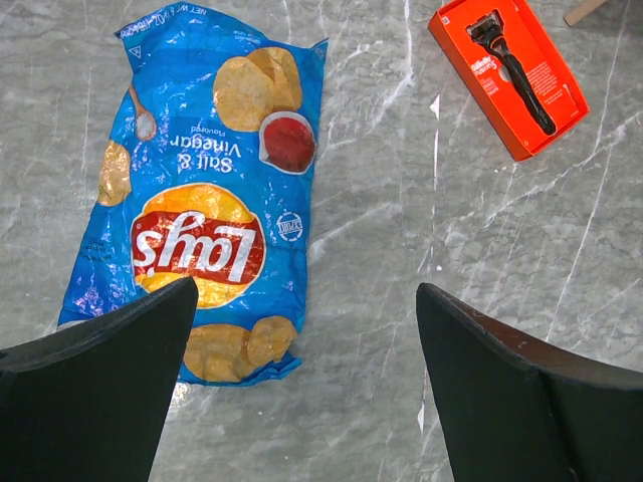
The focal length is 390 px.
Operator: how far between the red razor box near (513, 74) and the spot at (75, 433)
Answer in inches. Digits only.
Robot: 18.0
Operator: How far away from the viewer does the chips bag near (202, 190) sit (inches)? Digits only.
Robot: 11.7
Operator: What's the distance from my viewpoint to the spot at (375, 412) (inches)? Digits only.
Robot: 13.8
Operator: I want to know how far the spot at (365, 272) is from the camera. Answer in inches. Digits only.
Robot: 14.2
Operator: Work out how far the red razor box near (513, 74) is from the camera's viewpoint. Answer in inches. Digits only.
Robot: 15.7
Operator: Camera distance of the spot at (182, 350) (inches)? Digits only.
Robot: 5.4
